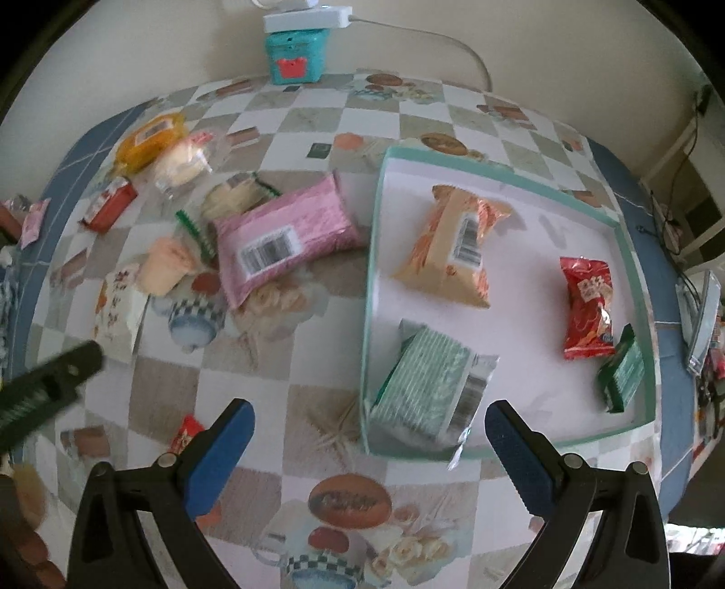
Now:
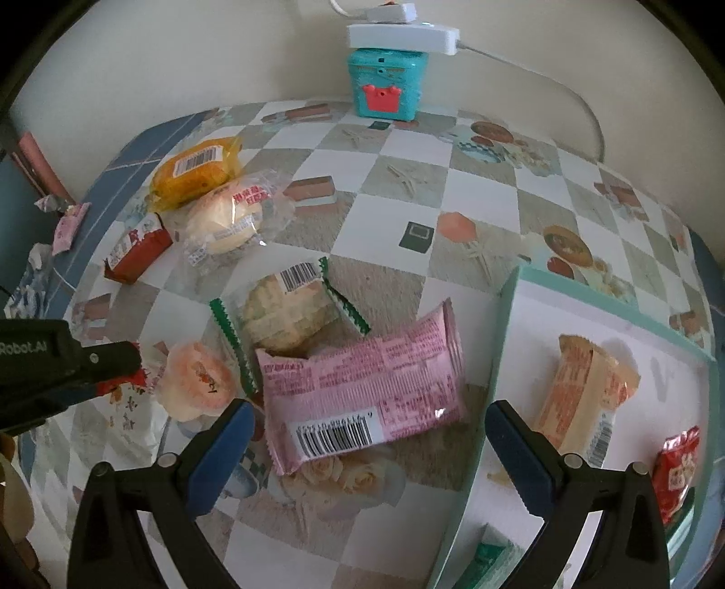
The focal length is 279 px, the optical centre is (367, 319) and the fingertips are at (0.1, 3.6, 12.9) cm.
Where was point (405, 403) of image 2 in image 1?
[310, 220]
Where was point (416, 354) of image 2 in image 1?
[314, 191]
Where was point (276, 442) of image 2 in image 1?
[228, 278]
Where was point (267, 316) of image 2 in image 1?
[217, 205]
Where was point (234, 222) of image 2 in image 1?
[191, 158]
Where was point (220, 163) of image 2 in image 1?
[172, 130]
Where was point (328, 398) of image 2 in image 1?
[260, 224]
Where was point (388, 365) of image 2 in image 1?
[296, 199]
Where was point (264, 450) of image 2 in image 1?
[221, 295]
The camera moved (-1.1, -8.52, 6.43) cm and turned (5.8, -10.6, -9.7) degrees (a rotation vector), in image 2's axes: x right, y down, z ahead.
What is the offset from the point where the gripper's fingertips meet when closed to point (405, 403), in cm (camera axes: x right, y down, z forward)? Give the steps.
Match in image 1: (310, 220)
Lens distortion: too large to triangulate
Depth by eye ~ 11.6 cm
Right of the camera ~ 1.7 cm
Down from the camera ~ 3.7 cm
From the fingertips = (right, down, depth) - fingertips = (1.7, 3.7, 11.6) - (0.1, 3.6, 12.9) = (1.6, 0.1, -1.3) cm
If I closed now, would that point be between the fingertips? yes
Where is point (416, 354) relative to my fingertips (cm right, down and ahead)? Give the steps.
Match in image 1: (314, 191)
Lens distortion: too large to triangulate
Depth by eye ~ 11.9 cm
Right of the camera = (x - centre x) * depth / focal length = (416 - 367) * 11.9 / 279 = 2.1 cm
Down from the camera = (y - centre y) * depth / focal length = (354 - 319) * 11.9 / 279 = 1.5 cm
From the fingertips = (right, down, depth) - fingertips = (2.1, 1.5, 11.9) - (0.1, 3.6, 12.9) = (2.0, -2.1, -1.0) cm
If I closed now, would that point be between the fingertips? no
